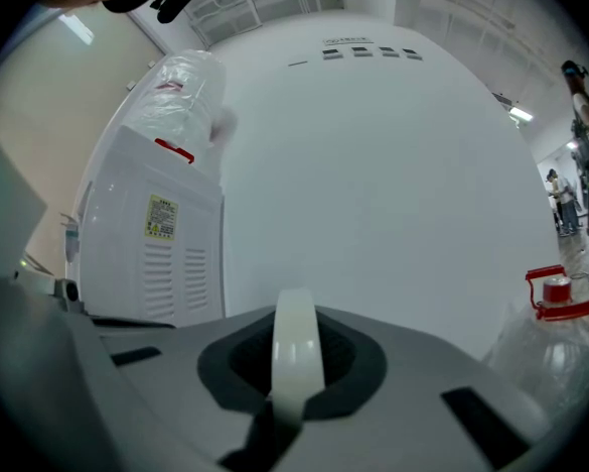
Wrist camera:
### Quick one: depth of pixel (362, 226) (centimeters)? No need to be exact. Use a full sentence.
Along the camera's viewing axis, pixel (362, 226) is 29 cm out.

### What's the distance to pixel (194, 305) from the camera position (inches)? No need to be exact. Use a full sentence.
From the viewpoint of this photo, pixel (194, 305) is 10 in away.

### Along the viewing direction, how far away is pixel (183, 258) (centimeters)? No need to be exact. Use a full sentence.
The depth of pixel (183, 258) is 25 cm.

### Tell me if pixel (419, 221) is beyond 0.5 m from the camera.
No

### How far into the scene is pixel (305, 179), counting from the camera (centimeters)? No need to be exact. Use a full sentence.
From the viewpoint of this photo, pixel (305, 179) is 34 cm away.

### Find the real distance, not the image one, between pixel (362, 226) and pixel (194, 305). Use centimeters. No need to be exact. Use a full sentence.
The distance of pixel (362, 226) from pixel (194, 305) is about 38 cm.

